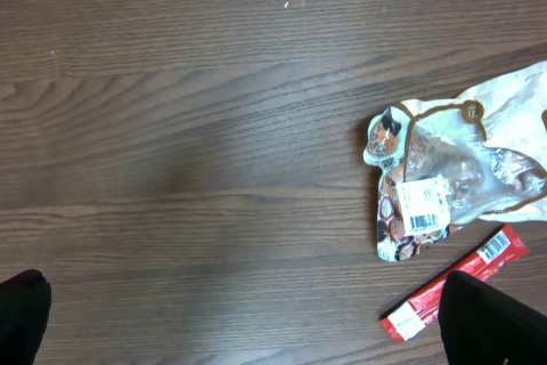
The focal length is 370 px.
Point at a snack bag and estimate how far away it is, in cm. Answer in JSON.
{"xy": [487, 154], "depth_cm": 34.4}
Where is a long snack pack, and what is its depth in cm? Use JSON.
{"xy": [503, 250], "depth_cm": 35.9}
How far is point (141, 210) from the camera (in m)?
0.37
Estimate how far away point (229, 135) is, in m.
0.36
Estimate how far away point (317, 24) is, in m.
0.36
